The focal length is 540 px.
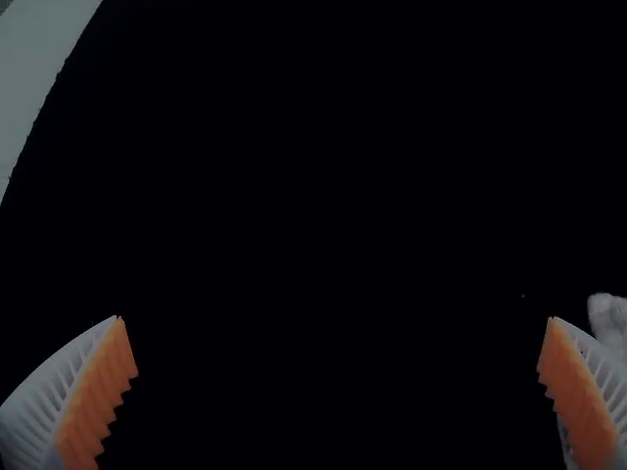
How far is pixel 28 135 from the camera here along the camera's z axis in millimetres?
343

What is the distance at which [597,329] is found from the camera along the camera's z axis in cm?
24.4

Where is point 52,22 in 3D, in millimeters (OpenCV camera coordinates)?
(-332, -256, 479)

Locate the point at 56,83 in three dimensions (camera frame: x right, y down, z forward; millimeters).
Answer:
(-244, -138, 380)

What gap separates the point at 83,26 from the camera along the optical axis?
18.08 inches

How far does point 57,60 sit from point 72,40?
0.034 metres

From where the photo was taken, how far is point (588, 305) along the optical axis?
25.4 cm

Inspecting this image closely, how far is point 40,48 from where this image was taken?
17.54 inches

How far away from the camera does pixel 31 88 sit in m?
0.404

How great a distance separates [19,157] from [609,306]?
40.4 cm

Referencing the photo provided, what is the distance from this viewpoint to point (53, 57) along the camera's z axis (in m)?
0.431

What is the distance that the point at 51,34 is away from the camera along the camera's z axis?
46.1cm

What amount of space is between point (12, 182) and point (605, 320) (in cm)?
38.8

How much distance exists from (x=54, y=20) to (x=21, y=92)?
142 millimetres

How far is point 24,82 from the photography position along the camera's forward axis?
0.411 m

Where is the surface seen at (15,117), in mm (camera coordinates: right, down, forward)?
(-290, -114, 381)

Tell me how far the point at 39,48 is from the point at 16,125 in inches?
5.26
